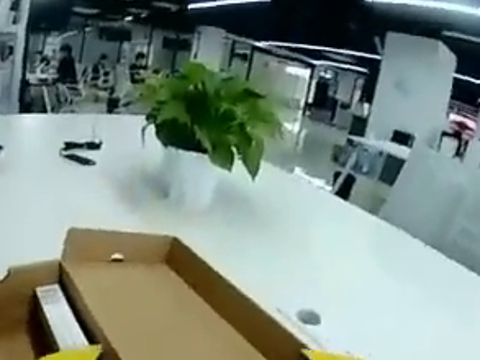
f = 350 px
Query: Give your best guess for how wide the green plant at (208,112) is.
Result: Roughly 19.1 cm.
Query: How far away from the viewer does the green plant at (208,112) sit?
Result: Roughly 72.6 cm.
